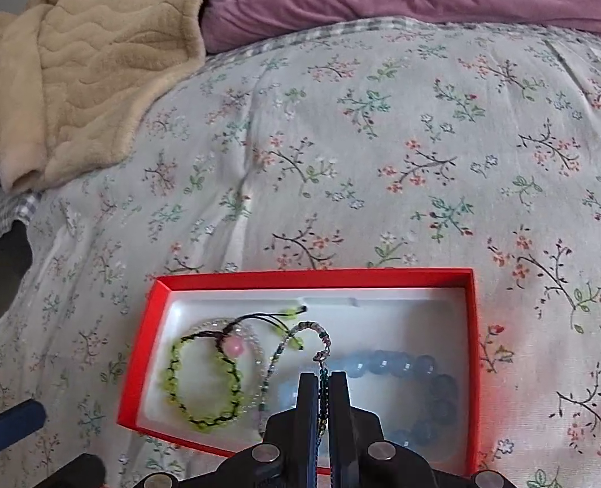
Please tell me the depth of point [119, 380] as seen from the camera. Reply in plain English.
Maybe 23 cm.
What is the distance between point [466, 87] and point [596, 466], measured point to point? Reply in plain English.
Looks like 30 cm.
Which object, point [576, 344] or point [530, 65], has more distance to the camera? Reply in plain English.
The farther one is point [530, 65].
Report the depth value at point [491, 155]. Reply in plain English.
24 cm from the camera.
Quick check: how far is point [410, 305] from point [119, 380]? Reply in plain English.
About 22 cm.
How far into the scene is point [466, 87], counting from the camera? Reply in plain English.
It's roughly 26 cm from the lens.
